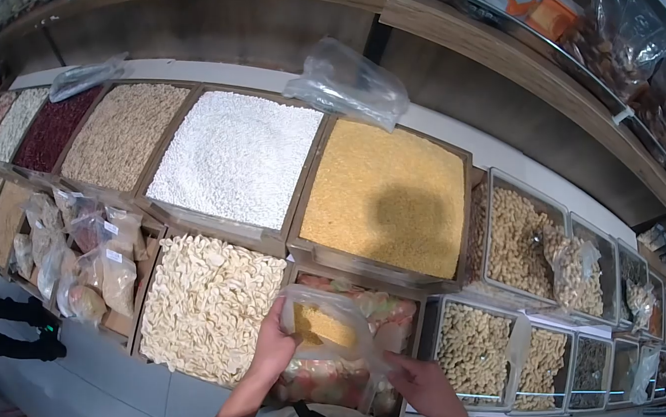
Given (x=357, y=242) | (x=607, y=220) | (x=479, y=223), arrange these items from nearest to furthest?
(x=357, y=242)
(x=479, y=223)
(x=607, y=220)

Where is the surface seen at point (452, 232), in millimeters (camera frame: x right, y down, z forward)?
(240, 43, 579)

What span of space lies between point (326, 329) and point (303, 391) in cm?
19.6

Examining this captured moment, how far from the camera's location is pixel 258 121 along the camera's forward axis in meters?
0.66

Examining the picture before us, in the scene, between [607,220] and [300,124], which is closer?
[300,124]

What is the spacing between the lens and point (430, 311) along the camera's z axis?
30.10 inches

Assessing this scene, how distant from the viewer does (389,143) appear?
0.61 metres

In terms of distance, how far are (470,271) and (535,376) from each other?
0.51m

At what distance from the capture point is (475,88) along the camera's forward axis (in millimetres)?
647

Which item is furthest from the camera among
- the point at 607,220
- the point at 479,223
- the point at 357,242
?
the point at 607,220

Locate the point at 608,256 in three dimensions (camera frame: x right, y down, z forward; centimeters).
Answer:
(95.0, 11.5, 72.2)

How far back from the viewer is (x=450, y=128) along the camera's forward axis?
0.76m

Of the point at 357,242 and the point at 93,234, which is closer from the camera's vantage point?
the point at 357,242

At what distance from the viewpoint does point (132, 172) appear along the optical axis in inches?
22.60

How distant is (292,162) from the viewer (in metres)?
0.64

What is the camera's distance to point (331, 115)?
2.128ft

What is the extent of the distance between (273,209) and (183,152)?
255 mm

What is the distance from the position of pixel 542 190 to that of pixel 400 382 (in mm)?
684

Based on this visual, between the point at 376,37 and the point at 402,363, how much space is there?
66.5cm

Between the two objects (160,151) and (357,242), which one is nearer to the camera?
(357,242)

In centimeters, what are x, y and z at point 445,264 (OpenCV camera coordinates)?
(21.7, 10.4, 55.3)

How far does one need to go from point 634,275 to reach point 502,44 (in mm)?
1070

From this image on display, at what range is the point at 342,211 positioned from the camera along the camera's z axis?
1.811 feet
